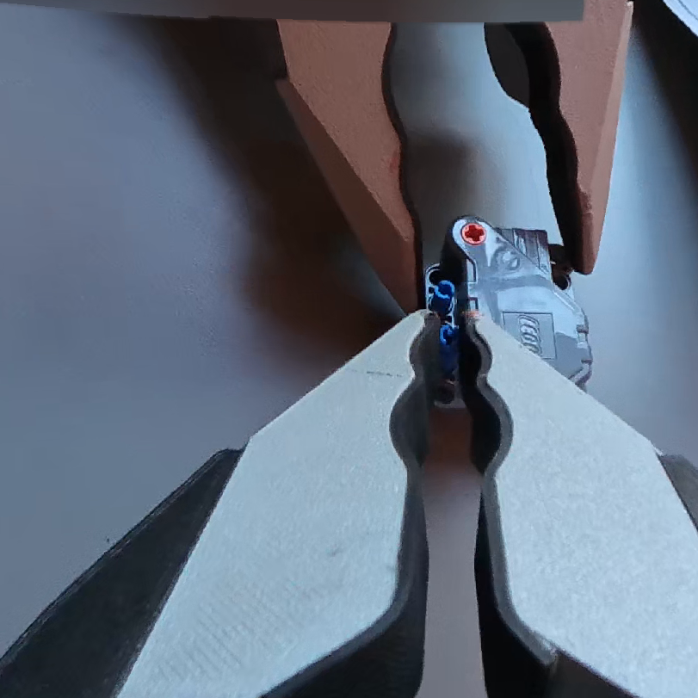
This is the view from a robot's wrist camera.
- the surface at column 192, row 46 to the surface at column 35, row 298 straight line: 0.09 metres
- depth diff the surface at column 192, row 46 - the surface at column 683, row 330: 0.04 metres
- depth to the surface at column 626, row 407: 0.18 metres
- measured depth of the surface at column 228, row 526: 0.09 metres
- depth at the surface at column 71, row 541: 0.17 metres
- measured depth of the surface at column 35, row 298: 0.19 metres
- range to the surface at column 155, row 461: 0.17 metres
